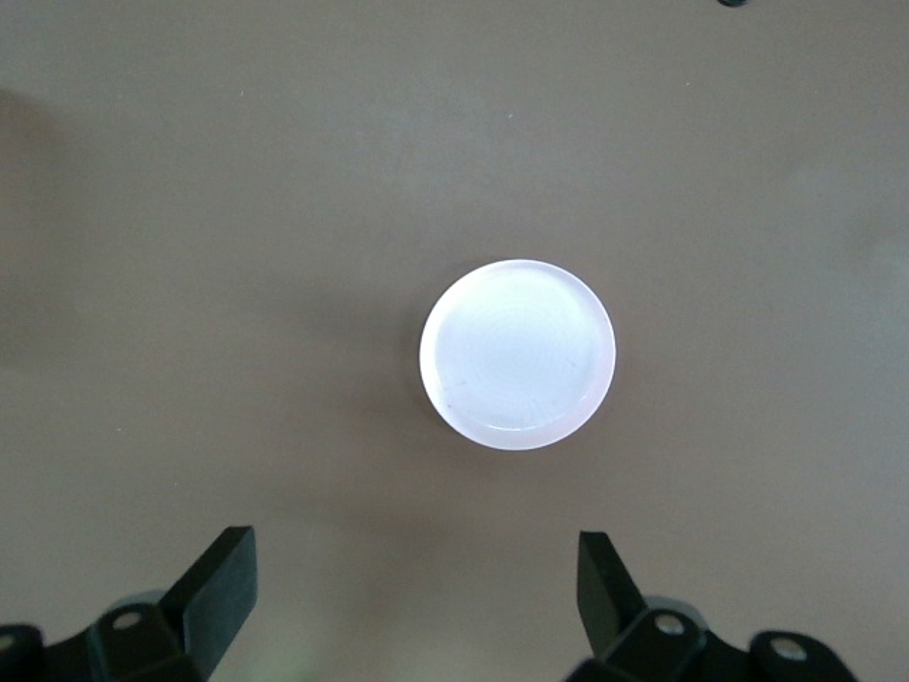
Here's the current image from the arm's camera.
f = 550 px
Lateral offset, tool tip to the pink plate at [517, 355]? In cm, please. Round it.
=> right 7
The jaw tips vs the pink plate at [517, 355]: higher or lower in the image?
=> lower
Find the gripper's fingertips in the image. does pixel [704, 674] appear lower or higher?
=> lower
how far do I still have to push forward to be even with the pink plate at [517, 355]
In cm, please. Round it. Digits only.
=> 37
